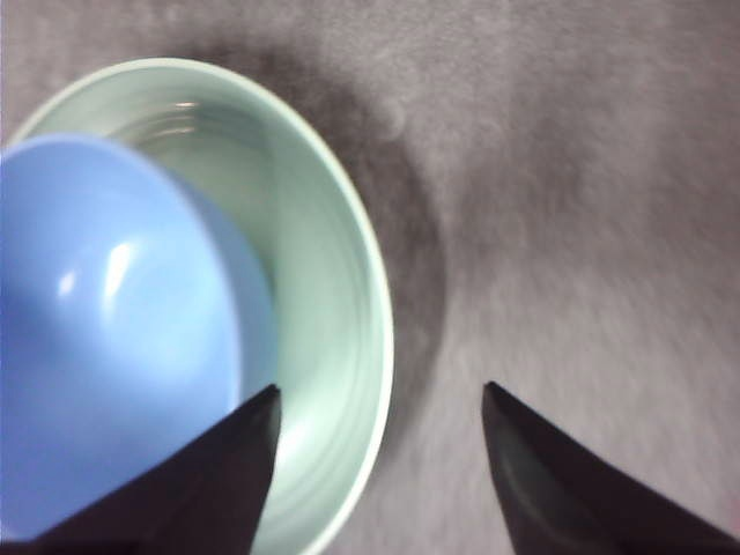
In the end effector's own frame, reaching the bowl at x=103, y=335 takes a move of 12.5 cm to the left, 3.8 cm down and 10.6 cm forward.
